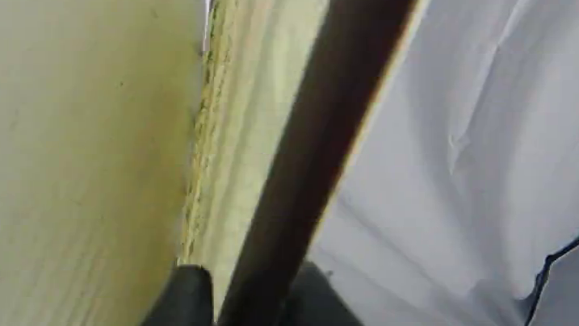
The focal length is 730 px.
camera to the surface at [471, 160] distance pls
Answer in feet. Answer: 5.9
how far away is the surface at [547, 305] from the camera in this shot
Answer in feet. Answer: 7.0
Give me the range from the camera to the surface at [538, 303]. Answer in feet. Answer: 7.1
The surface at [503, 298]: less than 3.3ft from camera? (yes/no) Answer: No.
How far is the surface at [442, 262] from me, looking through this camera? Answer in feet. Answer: 7.2
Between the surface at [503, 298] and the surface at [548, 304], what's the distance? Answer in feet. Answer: 0.6
